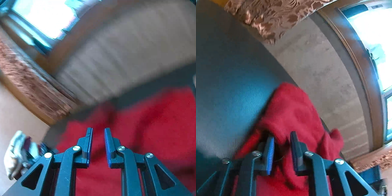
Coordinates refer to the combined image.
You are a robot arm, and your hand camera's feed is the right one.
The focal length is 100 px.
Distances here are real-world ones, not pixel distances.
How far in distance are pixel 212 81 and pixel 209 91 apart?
20 mm

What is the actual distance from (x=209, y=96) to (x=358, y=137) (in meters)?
0.960

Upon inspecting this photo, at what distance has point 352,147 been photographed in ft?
2.481

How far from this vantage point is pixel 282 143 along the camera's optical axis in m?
0.113

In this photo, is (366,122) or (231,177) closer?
(231,177)

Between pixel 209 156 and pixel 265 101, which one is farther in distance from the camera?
pixel 265 101

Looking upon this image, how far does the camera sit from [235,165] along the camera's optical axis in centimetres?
5.6

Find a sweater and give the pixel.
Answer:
(293, 110)

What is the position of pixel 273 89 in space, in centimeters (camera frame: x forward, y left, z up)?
(26.1, 5.2, 2.2)

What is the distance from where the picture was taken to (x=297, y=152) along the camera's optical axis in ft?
0.258

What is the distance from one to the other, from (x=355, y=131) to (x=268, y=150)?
81.5cm

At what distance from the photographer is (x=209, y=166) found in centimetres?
6.7

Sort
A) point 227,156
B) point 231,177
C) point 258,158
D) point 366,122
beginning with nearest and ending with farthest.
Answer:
point 231,177, point 258,158, point 227,156, point 366,122

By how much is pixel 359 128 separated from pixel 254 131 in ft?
2.608

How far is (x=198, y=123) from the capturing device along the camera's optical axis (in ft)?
0.268

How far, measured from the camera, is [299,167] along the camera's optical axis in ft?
0.208

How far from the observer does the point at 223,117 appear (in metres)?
0.118

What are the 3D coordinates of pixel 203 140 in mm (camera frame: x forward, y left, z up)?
(78, 109, -51)
